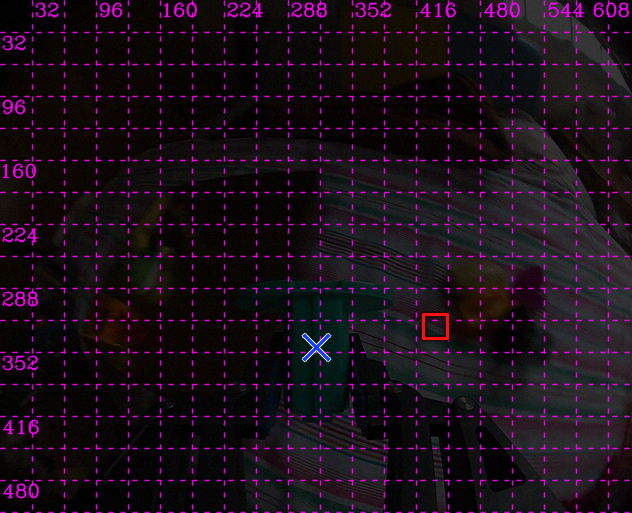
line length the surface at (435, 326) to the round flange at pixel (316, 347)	16.7 centimetres
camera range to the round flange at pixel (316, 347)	9.2 centimetres
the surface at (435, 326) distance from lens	21.0 centimetres
